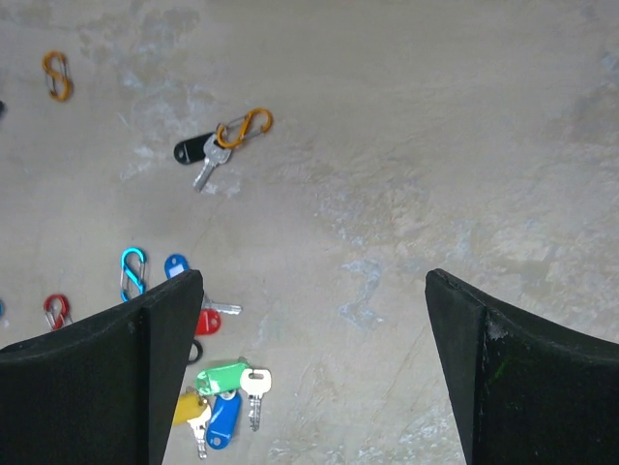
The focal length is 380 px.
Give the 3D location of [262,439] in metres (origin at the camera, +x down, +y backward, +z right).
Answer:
(0.171, -0.321, -0.045)

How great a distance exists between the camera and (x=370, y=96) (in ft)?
1.064

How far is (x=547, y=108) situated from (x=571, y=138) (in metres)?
0.029

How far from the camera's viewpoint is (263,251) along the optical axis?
1.085 feet

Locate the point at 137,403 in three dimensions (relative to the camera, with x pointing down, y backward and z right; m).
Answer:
(0.042, -0.096, -0.046)

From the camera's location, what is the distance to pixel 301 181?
0.329 metres

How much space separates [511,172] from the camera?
0.993 feet

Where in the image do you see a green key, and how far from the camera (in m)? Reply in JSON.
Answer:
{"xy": [221, 376], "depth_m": 0.321}

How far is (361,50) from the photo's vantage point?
32.8cm

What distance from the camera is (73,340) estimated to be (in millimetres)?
79

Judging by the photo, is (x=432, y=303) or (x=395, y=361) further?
(x=395, y=361)

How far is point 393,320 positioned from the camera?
310 mm

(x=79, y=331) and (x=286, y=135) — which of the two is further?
(x=286, y=135)

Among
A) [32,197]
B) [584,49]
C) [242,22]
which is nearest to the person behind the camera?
[584,49]

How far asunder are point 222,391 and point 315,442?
8.8 centimetres

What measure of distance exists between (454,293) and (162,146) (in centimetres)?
31.5

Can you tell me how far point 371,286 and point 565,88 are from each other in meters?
0.221

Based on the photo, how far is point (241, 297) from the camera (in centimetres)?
33.1
